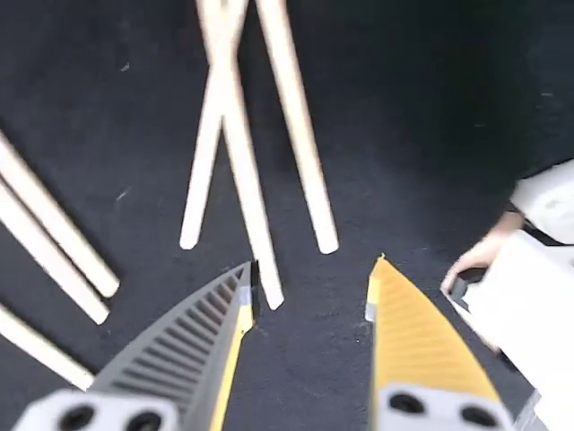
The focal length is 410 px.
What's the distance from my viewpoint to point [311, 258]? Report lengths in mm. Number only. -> 180
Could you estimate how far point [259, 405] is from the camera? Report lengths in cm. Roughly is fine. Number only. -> 22
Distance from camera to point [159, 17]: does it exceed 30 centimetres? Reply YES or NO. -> NO.
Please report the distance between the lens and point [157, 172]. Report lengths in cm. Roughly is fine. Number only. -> 15
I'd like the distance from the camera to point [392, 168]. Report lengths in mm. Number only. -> 166
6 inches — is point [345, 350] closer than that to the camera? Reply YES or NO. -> NO.
